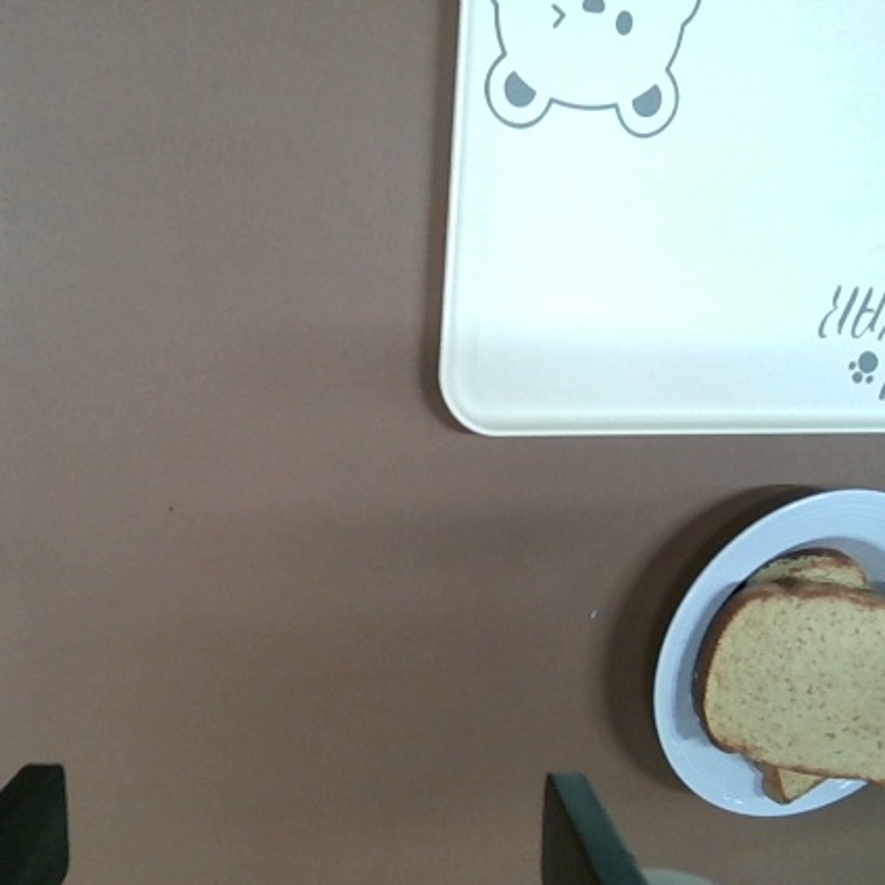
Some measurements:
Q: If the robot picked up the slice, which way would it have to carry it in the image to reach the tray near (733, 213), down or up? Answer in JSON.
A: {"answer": "up"}
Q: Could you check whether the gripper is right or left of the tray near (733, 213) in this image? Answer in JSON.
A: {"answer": "left"}
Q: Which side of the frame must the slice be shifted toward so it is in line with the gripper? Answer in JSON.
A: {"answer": "left"}
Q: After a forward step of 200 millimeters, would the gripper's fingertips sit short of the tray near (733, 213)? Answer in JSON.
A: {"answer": true}
